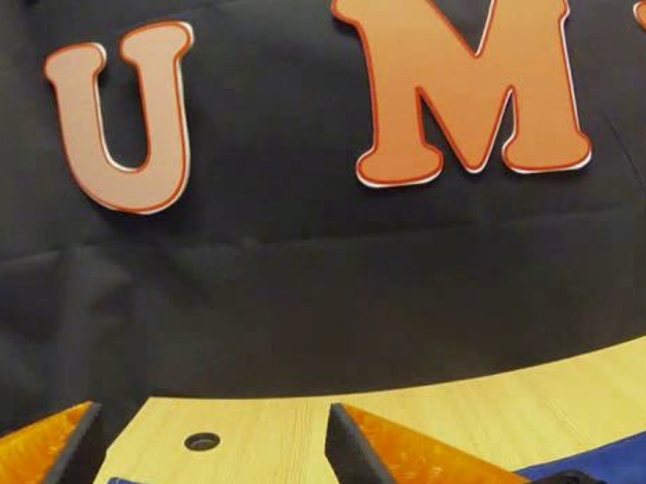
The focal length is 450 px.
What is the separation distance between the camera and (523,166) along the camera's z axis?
1.801 ft

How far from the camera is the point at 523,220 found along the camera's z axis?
0.574 meters

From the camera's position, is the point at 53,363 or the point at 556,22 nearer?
the point at 556,22

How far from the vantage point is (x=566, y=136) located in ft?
1.713

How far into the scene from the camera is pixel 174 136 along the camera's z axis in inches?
22.72

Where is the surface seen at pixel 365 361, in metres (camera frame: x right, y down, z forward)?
(0.080, 0.227, 0.725)

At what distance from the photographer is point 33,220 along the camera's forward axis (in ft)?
1.922

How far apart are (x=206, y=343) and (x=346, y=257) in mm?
278

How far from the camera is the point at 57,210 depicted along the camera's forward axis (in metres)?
0.593

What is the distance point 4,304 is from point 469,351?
791 mm

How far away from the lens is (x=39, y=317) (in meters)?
0.630

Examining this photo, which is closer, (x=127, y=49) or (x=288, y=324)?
(x=127, y=49)

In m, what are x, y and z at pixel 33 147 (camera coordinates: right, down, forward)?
(-0.436, -0.167, 0.557)

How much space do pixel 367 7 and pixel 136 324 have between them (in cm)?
65.6

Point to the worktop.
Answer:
[573,397]

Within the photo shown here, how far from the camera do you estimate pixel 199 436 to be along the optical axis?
0.648 m

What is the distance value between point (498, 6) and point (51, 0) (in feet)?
2.172
